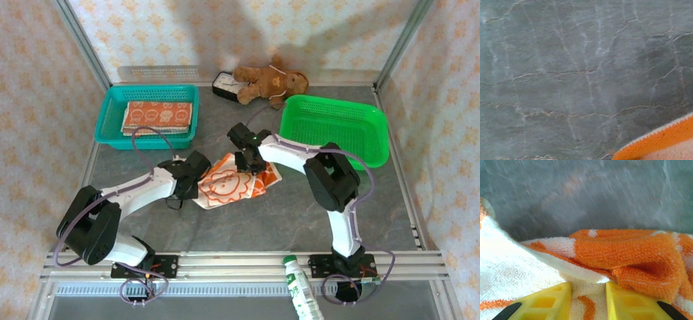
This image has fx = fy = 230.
What's the depth of the spot at pixel (583, 24) in this frame? (in cm)
=> 12.1
Depth estimate for the spot at pixel (583, 119), please. (in cm)
=> 12.6
The spot at pixel (545, 91) — depth? (in cm)
=> 13.2
Looking at this photo, what's the depth of the spot at pixel (644, 96)? (in cm)
=> 11.5
